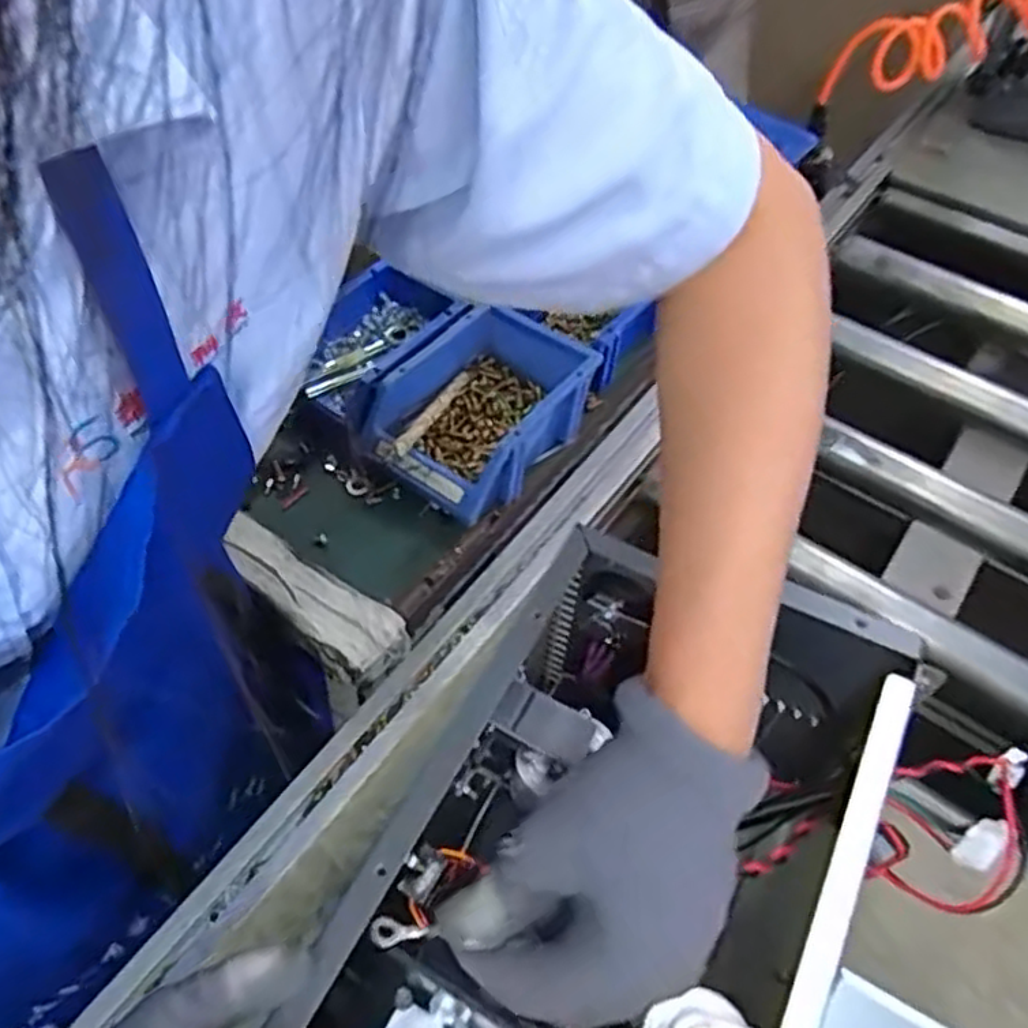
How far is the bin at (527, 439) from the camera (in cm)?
70.1
